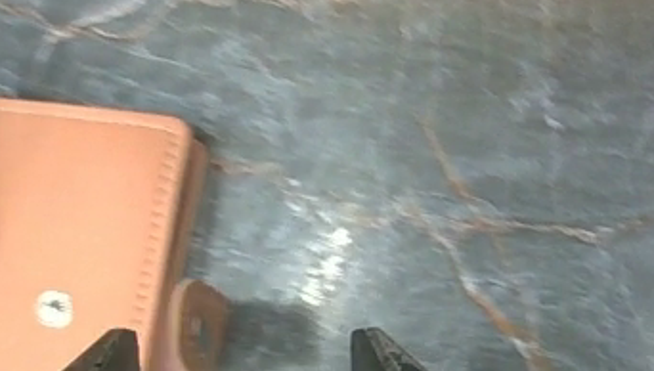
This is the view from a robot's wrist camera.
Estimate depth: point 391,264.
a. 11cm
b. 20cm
b
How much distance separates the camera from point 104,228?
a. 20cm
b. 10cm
a
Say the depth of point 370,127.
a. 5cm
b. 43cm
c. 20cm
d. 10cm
c
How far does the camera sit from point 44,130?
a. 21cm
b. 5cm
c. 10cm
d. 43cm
a
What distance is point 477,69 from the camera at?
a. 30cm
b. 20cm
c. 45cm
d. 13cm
b
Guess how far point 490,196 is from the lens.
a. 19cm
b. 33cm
a
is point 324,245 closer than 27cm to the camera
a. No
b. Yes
b
